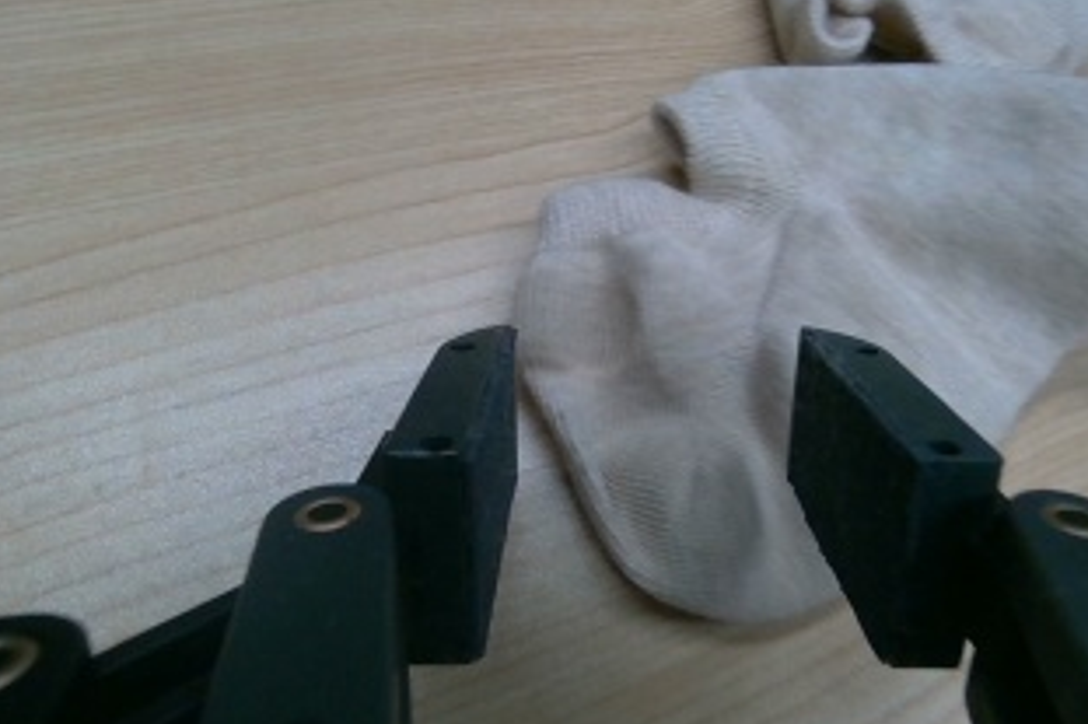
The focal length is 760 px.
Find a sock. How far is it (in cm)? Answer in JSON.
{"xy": [935, 211], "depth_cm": 13.3}
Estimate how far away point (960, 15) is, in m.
0.156
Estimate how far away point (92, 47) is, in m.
0.151
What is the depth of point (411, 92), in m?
0.156
